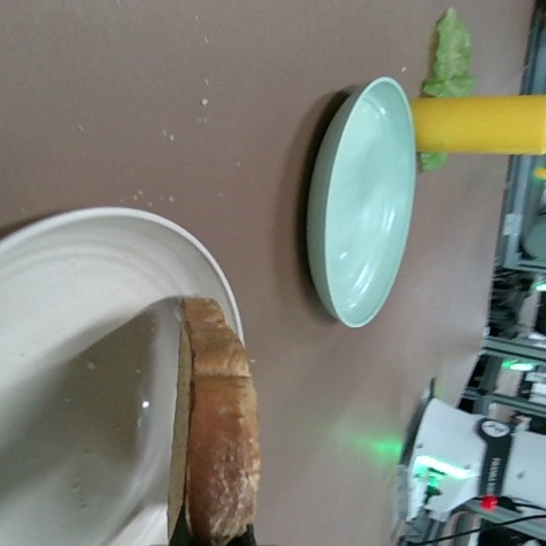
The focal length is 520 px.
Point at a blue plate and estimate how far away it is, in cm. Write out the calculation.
Position in the image: (362, 181)
Endpoints: (347, 323), (374, 80)
Size in pixels = √((374 − 347)² + (323 − 80)²) = 244 px
Actual size ≈ 19.1 cm
Distance from the camera = focal length × actual size ÷ size in pixels = 520 × 19.1 ÷ 244 = 40.7 cm
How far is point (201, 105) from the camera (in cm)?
26.5
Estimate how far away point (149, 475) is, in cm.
27.2
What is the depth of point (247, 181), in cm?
31.3
